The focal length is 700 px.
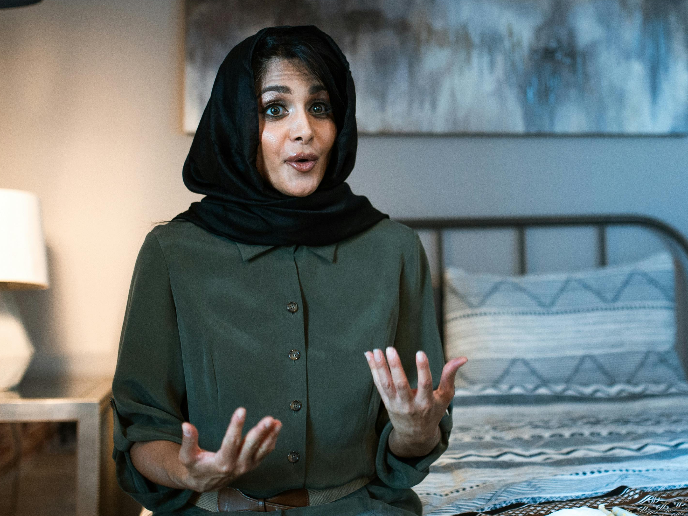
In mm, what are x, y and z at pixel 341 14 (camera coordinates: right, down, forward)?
(-9, -865, 2519)

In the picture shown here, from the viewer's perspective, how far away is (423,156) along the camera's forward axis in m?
2.57

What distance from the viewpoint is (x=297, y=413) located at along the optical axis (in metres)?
1.02

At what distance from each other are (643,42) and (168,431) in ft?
7.84

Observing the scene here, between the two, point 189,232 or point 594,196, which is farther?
point 594,196

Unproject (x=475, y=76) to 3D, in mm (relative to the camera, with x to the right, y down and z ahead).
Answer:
(480, -662, 2578)

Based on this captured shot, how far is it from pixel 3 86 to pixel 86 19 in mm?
360

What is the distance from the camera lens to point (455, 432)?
1.79 m

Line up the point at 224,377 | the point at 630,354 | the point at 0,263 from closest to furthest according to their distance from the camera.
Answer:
the point at 224,377
the point at 0,263
the point at 630,354

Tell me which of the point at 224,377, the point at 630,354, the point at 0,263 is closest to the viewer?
the point at 224,377

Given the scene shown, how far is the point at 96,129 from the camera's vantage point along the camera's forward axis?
2.41 m

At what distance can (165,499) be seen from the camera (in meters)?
1.01

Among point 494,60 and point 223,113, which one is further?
point 494,60

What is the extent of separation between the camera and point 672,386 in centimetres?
225

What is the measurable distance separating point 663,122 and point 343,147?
1941 mm

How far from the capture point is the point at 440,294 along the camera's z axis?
2.55m

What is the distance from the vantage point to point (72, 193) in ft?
7.87

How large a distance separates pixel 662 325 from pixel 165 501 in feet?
6.13

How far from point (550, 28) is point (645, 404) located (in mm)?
1398

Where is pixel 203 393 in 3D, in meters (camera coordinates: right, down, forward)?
(-0.21, 0.20, 1.03)

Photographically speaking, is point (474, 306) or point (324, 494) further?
point (474, 306)

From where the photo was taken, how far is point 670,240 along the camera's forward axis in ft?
8.82

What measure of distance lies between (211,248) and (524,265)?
5.68 feet
